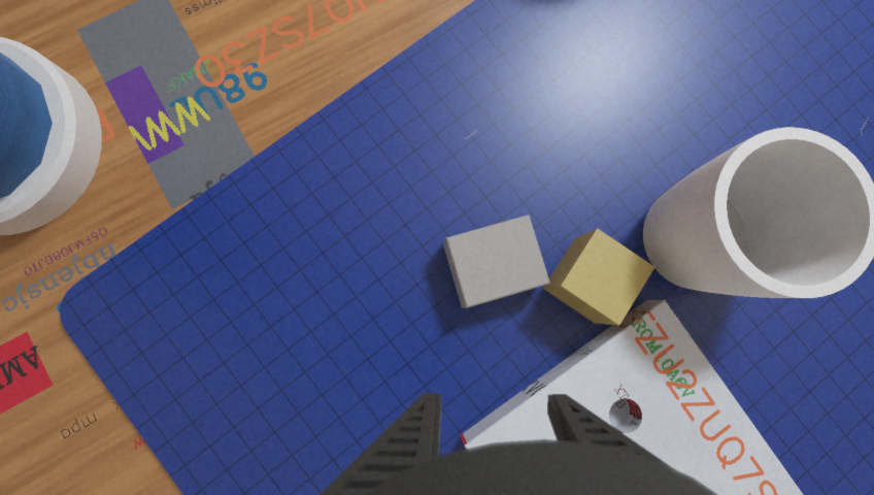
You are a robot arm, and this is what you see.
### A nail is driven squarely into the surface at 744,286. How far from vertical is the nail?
Around 88°.

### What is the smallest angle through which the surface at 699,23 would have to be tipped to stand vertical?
Around 90°.

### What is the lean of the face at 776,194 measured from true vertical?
Around 5°.

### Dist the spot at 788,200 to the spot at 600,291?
Around 4 inches.

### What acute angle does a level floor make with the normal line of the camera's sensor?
Around 83°.

